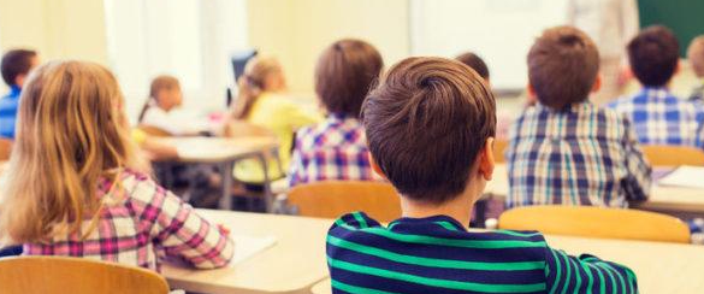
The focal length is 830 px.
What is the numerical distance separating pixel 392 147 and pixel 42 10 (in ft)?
13.6

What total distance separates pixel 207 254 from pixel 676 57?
2358 mm

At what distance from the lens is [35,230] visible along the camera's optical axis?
1766mm

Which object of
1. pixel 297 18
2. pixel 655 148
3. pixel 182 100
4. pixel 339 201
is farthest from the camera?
pixel 297 18

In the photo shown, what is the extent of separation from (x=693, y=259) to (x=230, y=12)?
5.51 m

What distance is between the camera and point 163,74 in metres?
5.49

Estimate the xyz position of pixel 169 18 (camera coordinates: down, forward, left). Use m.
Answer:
(-0.99, 6.36, 1.41)

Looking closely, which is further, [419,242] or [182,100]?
[182,100]

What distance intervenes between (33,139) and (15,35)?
3157 millimetres

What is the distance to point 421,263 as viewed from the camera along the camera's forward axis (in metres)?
1.17

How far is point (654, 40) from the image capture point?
3380 mm

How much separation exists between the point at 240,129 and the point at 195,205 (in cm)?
50

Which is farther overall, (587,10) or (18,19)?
(587,10)

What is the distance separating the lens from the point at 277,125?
4.73 m

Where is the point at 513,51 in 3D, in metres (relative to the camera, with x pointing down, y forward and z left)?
(-0.76, 6.59, -1.28)

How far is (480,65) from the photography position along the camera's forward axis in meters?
2.62

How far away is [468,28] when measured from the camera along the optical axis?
6.76m

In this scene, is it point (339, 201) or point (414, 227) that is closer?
point (414, 227)

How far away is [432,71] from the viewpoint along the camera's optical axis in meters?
1.19

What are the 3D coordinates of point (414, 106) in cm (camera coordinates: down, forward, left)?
(-6, 116, -9)

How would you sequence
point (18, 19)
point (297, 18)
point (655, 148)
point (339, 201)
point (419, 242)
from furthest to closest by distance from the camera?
point (297, 18) → point (18, 19) → point (655, 148) → point (339, 201) → point (419, 242)

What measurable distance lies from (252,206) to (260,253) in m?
2.83

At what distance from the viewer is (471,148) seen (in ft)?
3.90
